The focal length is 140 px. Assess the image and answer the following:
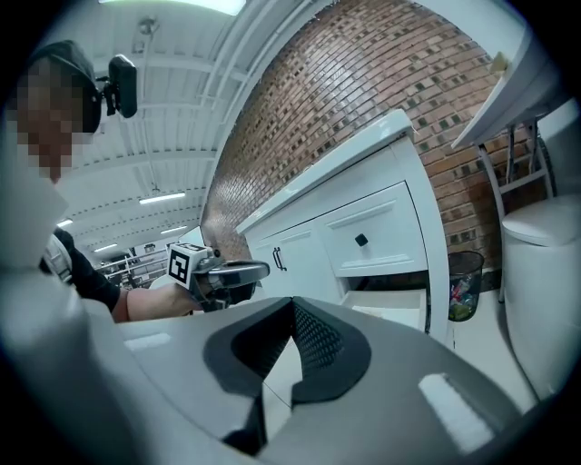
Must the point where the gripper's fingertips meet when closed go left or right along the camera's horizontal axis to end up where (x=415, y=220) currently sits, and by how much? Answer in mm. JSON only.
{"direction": "right", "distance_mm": 296}

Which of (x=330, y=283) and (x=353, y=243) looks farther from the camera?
(x=330, y=283)

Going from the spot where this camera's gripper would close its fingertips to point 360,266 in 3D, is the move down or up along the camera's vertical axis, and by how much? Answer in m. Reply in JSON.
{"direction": "down", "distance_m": 0.058}

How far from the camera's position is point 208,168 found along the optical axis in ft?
9.56

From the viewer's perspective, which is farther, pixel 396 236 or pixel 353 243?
pixel 353 243

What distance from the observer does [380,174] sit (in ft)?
0.97

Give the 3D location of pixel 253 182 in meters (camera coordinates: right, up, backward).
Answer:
(-0.479, 0.608, -1.631)

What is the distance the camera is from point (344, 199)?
38.7 cm

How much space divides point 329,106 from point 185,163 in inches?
126.66

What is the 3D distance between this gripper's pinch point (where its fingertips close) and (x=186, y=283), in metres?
0.20

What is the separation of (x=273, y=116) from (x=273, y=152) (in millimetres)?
368

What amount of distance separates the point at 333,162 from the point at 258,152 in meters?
1.40

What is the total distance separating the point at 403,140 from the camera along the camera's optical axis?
0.749 ft

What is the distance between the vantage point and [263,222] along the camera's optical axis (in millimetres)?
731

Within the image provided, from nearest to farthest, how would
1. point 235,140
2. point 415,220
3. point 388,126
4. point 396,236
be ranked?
point 388,126, point 415,220, point 396,236, point 235,140

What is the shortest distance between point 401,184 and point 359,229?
0.533 feet

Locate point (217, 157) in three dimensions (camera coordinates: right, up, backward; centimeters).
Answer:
(-154.9, 151.9, -244.8)

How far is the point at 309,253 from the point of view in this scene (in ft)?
1.76

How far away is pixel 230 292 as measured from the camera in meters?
0.24

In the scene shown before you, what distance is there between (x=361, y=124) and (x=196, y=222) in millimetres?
5592

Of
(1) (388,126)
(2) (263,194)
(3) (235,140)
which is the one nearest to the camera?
(1) (388,126)

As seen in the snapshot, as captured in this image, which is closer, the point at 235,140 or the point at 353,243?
the point at 353,243

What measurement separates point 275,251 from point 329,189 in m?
0.41

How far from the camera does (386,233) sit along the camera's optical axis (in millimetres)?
319

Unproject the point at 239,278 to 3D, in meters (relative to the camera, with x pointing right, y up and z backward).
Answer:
(-0.090, -0.081, -0.218)

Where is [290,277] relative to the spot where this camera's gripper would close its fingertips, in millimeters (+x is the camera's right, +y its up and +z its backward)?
(-3, -184, -564)

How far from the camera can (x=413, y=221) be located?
0.856 feet
